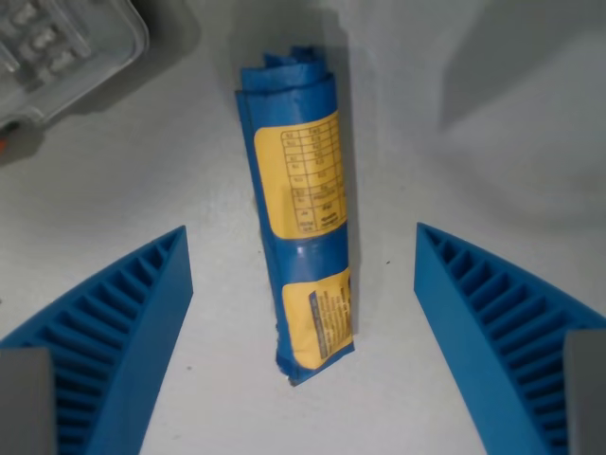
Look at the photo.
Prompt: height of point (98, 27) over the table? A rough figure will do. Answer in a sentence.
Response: It's 2 centimeters up.

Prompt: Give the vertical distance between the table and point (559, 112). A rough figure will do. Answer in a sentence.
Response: It's 0 centimeters up.

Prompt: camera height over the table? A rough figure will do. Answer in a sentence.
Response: The camera is at 24 centimeters.

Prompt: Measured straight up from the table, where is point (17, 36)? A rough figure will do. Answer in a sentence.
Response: Its height is 2 centimeters.

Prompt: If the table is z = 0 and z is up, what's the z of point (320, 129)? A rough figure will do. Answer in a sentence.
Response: It's 3 centimeters up.

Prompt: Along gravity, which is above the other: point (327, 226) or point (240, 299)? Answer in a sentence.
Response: It's point (327, 226).

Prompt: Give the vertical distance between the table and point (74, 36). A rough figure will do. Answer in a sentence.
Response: Its height is 2 centimeters.

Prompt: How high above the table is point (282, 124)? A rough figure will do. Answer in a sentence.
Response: Its height is 3 centimeters.

